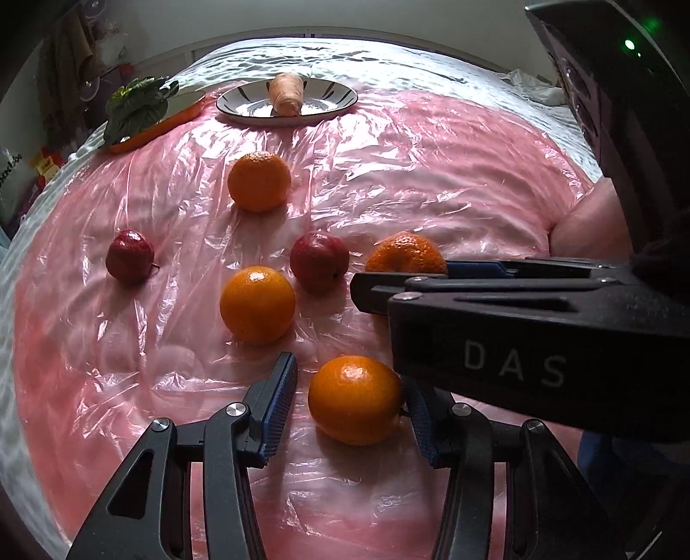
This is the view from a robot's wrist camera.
The camera is separated from the surface at (170, 216) by 15.7 centimeters.
The estimated depth of the surface at (212, 107) from the camera is 27.6 centimeters.
When the surface at (285, 101) and the surface at (290, 385) are compared by distance to the camera, the closer is the surface at (290, 385).
Seen from the camera, the surface at (345, 192) lies at a depth of 18.1 centimeters.
Between the surface at (270, 406) and the surface at (305, 247), the one more in the foreground is the surface at (270, 406).
The surface at (170, 216) and the surface at (345, 192) sit about 13.0 centimeters from each other.
